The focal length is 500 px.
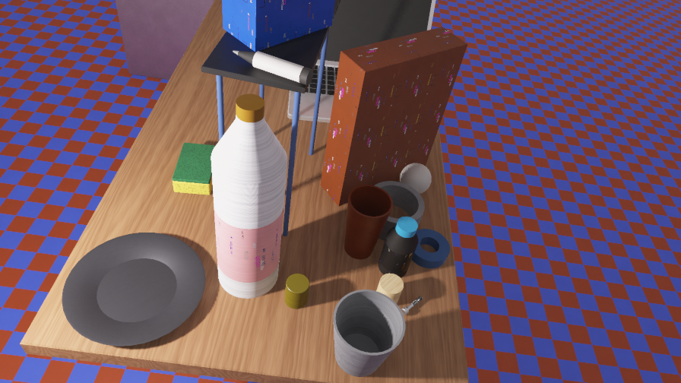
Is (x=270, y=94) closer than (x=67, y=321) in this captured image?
No

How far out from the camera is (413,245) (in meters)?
0.73

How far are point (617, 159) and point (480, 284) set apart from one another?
102.2 centimetres

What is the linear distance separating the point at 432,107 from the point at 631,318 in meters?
1.16

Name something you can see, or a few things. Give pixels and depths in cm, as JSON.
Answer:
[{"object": "cup", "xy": [362, 225], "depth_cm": 72.5}, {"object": "plate", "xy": [133, 289], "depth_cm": 69.9}, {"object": "ball", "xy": [416, 177], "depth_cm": 87.5}]

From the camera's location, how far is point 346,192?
33.63 inches

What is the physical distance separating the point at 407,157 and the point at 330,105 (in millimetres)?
243

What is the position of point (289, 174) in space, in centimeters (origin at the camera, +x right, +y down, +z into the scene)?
(-7.3, -2.4, 70.9)

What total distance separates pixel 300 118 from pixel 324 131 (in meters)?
0.06

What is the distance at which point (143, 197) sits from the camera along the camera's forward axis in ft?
2.70

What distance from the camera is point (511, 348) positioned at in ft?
4.64

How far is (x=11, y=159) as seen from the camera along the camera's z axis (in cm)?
165.4

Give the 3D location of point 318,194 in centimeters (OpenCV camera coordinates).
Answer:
(-3.8, 0.5, 88.3)

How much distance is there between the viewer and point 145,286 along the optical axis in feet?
2.31

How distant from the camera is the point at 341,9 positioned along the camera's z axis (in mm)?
1123

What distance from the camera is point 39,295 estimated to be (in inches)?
52.41

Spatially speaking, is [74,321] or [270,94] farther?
[270,94]

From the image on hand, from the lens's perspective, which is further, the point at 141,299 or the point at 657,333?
the point at 657,333
